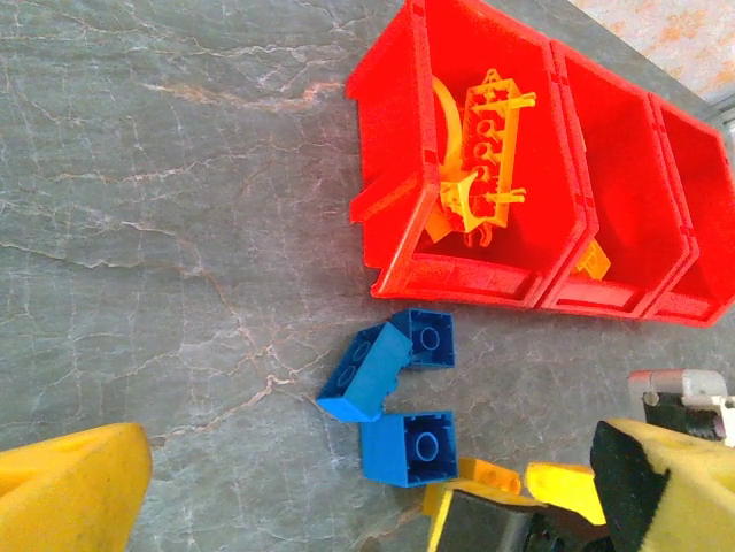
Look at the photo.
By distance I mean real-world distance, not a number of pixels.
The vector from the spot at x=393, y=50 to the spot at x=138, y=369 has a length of 215 mm.
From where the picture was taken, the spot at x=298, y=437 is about 227 mm away.
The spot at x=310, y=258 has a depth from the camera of 258 mm.
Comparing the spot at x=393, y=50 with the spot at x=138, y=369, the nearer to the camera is the spot at x=138, y=369.
